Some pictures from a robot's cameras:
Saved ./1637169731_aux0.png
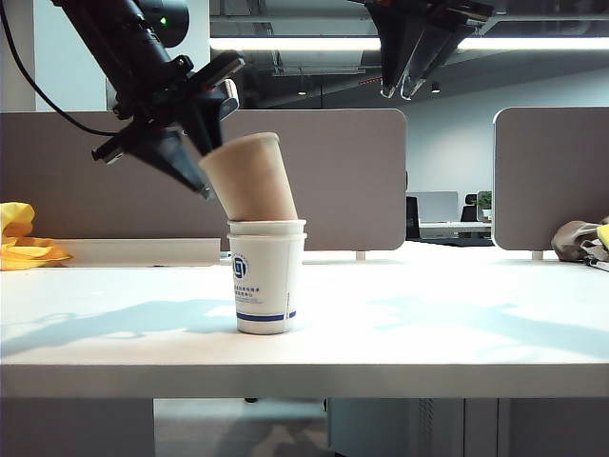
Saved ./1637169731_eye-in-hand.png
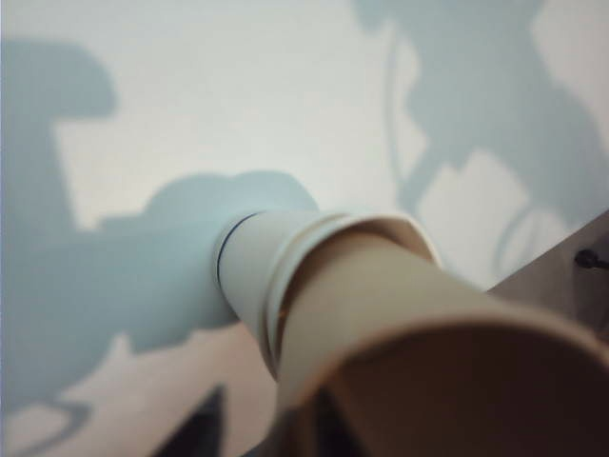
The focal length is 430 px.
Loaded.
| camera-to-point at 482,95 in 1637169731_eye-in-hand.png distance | 29.1 cm |
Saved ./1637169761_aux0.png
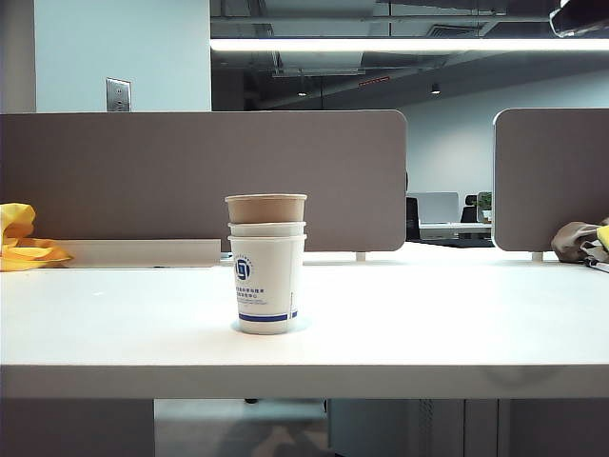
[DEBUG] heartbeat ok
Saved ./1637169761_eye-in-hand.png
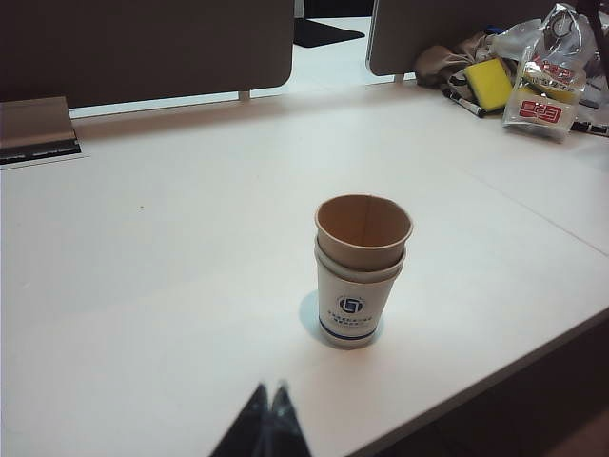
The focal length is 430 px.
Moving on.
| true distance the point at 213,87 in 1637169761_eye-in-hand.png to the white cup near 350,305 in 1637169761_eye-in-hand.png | 62.3 cm |
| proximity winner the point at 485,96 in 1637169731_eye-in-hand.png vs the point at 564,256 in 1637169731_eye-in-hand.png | the point at 485,96 in 1637169731_eye-in-hand.png |
